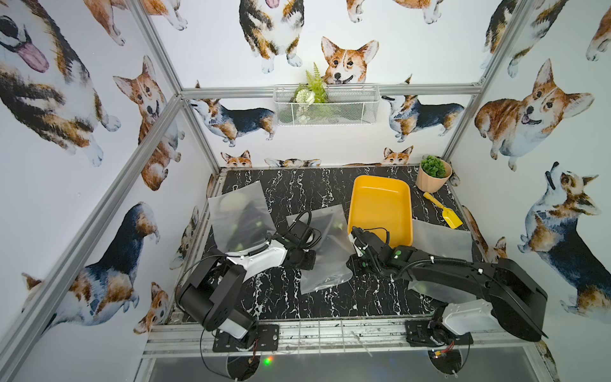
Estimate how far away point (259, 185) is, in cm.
114.0
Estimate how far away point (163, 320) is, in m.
0.833
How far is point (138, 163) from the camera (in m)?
0.686
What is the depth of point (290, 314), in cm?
80.3
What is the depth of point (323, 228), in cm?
97.6
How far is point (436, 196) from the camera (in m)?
1.116
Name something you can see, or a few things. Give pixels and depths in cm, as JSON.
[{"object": "aluminium frame post", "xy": [177, 105], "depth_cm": 92.0}]
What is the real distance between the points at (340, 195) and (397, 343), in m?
0.614
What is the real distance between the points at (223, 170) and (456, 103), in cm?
116.4
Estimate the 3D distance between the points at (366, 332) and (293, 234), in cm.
40.2
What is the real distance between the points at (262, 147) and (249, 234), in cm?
45.6
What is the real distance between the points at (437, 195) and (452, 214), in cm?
11.8
